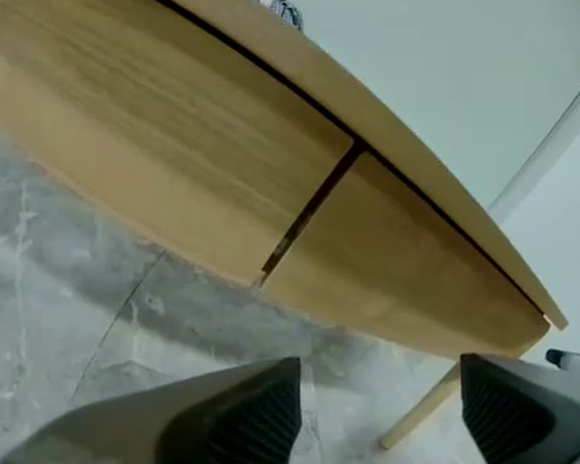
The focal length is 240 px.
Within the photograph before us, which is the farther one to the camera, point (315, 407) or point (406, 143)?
point (315, 407)

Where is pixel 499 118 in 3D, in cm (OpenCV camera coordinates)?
(96.7, -58.8, 79.8)

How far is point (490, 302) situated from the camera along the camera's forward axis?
6.67 inches

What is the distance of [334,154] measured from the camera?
0.120m

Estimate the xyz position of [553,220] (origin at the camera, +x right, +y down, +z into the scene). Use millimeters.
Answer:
(1460, -80, 815)

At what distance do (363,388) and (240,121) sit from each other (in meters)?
0.623

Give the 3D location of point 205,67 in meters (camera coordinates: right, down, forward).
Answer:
(-0.044, -0.075, 0.105)

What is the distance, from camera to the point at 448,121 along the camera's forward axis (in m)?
0.867

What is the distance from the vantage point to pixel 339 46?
844mm

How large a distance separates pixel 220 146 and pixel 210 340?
0.426 metres

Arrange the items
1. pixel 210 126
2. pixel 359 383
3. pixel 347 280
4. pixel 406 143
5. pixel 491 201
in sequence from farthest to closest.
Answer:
pixel 491 201
pixel 359 383
pixel 347 280
pixel 210 126
pixel 406 143

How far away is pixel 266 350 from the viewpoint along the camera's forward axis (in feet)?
1.623

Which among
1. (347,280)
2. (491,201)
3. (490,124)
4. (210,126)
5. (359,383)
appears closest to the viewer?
(210,126)

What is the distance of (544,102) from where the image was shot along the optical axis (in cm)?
69.3

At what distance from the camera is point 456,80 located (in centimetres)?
78.4

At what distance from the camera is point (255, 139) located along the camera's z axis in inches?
4.76

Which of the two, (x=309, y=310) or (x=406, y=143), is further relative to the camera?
(x=309, y=310)

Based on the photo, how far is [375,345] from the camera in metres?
0.681

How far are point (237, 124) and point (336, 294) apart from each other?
0.126 metres

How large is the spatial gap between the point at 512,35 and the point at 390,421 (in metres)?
1.634

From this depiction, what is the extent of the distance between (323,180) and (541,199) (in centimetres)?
142.4

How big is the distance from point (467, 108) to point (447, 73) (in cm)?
19.3

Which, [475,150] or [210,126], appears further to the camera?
[475,150]
